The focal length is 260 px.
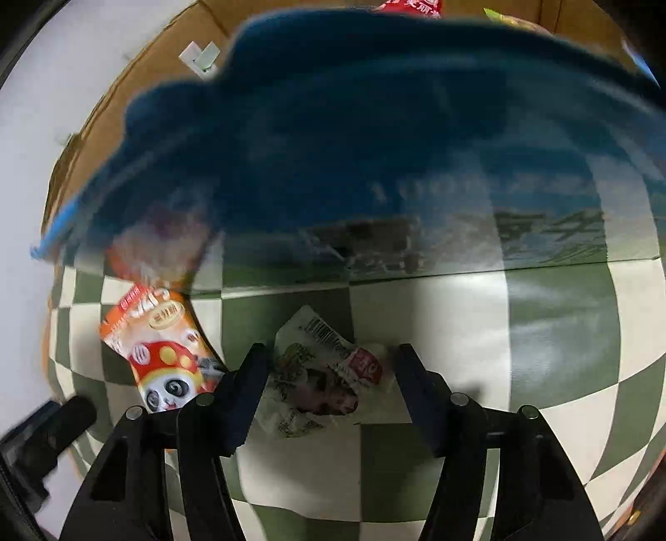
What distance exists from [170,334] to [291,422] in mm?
91

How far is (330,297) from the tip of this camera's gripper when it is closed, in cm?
2.8

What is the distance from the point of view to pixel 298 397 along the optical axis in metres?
0.119

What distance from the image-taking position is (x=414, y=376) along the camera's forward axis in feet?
0.309

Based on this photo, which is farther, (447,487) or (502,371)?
(502,371)

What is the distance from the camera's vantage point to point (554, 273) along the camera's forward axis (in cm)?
10.8

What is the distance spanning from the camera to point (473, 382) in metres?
0.112

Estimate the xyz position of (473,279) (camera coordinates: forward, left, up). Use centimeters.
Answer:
(12.0, -7.0, 0.1)

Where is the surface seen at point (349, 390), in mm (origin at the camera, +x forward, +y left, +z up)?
(117, -6, -53)

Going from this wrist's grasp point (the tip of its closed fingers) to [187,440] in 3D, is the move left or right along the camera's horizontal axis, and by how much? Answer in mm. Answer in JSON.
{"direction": "left", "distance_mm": 43}

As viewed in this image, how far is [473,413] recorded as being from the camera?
6.6cm

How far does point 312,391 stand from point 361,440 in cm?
4.1

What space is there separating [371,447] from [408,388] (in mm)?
52

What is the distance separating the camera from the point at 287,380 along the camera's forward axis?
0.121m

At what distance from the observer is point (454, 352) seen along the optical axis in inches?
4.60

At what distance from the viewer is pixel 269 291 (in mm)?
140

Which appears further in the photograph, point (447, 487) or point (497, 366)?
point (497, 366)

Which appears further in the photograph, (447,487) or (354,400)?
(354,400)

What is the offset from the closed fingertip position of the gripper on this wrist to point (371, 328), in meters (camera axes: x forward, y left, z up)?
(-0.002, -0.016, 0.013)

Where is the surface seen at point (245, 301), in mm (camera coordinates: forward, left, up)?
(142, 53, -12)

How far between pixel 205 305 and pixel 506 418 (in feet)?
0.544

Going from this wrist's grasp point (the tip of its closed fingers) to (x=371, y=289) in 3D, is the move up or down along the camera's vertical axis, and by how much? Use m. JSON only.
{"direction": "up", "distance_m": 0.032}

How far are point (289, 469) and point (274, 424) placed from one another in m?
0.040

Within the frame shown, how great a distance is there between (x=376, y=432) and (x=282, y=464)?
0.063 m

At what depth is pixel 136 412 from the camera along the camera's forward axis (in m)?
0.063
